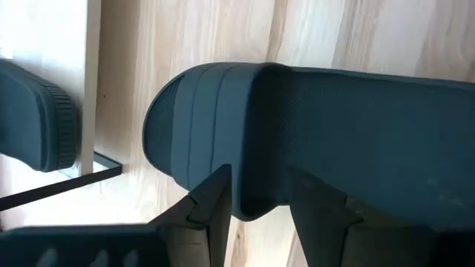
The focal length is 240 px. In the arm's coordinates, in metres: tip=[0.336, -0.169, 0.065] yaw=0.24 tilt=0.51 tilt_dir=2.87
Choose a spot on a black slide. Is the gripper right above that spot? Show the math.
Black slide: pixel (38, 113)
Where the gripper would land: (285, 161)
Offset right in the image ≈ -0.190 m
Offset up in the image ≈ 0.029 m
Image right, in the arm's axes = (cos(yaw), sin(yaw)) = (cos(0.24), sin(0.24)) = (0.971, 0.238)
Image up, in the arm's axes = (-sin(yaw), cos(yaw)) = (-0.238, 0.971)
Move = offset right × image right + offset up × image up = -0.190 × (0.971, 0.238) + 0.029 × (-0.238, 0.971) = (-0.191, -0.017) m
Goal = tip + move = (0.336, -0.169) + (-0.191, -0.017) = (0.145, -0.186) m
Length of the move = √((-0.191)² + (-0.017)²) = 0.192 m
Lined up (within 0.02 m)? 0.192 ≥ 0.02, so no
